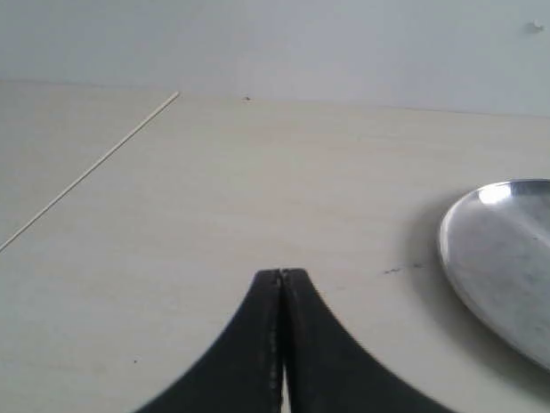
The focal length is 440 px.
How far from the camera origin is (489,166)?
20.38 inches

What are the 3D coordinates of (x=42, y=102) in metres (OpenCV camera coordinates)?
(-0.375, -0.168, 0.706)

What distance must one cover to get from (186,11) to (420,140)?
0.386 m

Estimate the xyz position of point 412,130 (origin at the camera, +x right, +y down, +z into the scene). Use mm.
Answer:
(189, -105, 600)

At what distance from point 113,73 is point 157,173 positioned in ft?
1.034

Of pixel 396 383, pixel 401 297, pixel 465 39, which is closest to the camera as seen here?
pixel 396 383

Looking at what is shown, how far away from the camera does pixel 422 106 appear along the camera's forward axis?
0.654 meters

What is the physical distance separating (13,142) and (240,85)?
332 mm

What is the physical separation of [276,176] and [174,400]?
1.470 feet

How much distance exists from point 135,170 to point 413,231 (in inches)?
12.68

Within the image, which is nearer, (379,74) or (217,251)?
(217,251)

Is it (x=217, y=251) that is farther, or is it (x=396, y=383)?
(x=217, y=251)

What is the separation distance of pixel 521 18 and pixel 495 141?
0.159 metres

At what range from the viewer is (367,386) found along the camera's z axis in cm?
6.7

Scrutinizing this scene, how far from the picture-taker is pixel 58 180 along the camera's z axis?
507 mm

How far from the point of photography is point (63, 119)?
65.1cm

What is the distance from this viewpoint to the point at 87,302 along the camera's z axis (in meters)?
0.354

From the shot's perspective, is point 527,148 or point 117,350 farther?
point 527,148

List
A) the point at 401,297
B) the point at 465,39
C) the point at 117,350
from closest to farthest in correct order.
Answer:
the point at 117,350 → the point at 401,297 → the point at 465,39

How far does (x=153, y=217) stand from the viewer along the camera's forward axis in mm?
444

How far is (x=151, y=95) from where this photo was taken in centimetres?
72.6

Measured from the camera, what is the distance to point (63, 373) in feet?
0.994

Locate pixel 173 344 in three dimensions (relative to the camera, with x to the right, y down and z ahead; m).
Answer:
(-0.072, 0.098, 0.320)
